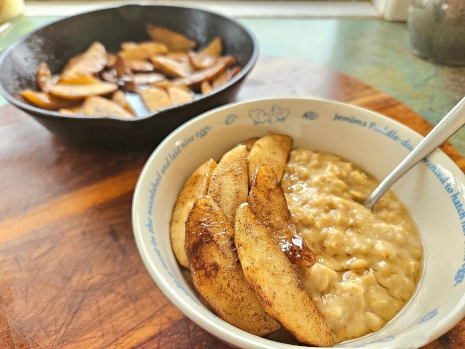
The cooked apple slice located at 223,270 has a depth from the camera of 10.0 inches.
